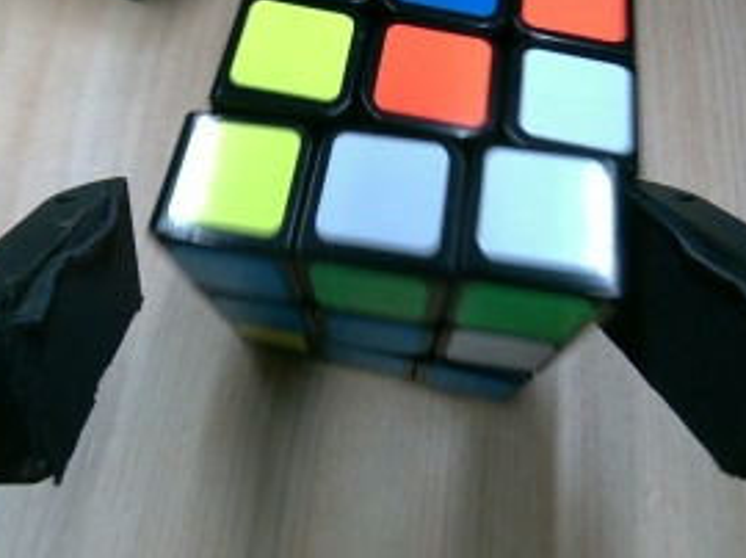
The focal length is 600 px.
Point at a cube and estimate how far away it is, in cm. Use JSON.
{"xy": [402, 172], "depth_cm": 6.9}
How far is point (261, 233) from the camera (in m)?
0.066
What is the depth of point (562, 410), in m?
0.117
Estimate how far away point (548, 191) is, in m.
0.068
